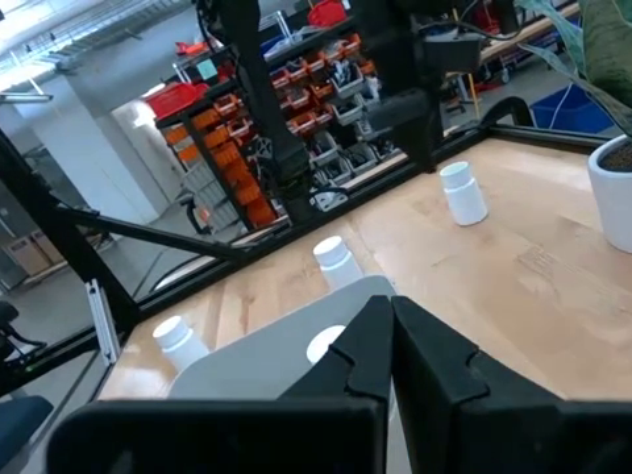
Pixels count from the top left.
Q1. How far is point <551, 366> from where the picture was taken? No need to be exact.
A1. About 28 centimetres.

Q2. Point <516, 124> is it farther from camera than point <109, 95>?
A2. No.

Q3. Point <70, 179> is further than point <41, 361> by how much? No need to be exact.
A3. About 445 centimetres.

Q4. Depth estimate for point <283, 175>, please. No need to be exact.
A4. About 71 centimetres.

